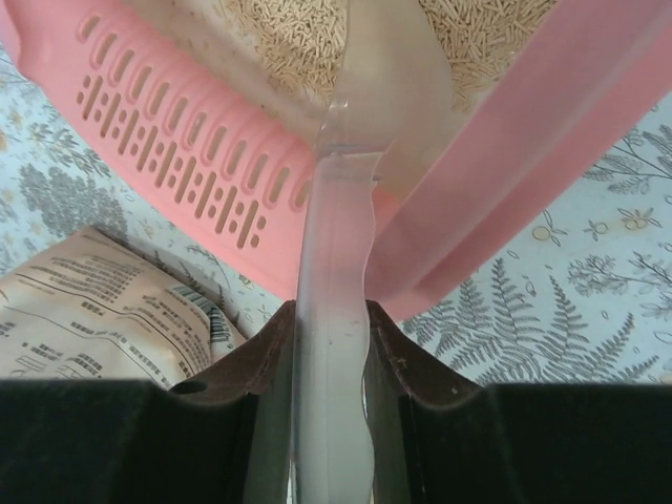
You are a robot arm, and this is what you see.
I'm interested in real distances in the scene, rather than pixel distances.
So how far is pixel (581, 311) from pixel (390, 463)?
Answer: ~201 mm
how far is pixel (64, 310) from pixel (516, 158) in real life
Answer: ~314 mm
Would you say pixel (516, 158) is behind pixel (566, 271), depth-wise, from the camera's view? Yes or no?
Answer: no
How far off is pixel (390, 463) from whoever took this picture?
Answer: ~73 mm
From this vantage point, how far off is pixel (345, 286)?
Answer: ~137 mm
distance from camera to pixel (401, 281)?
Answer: ~158 mm
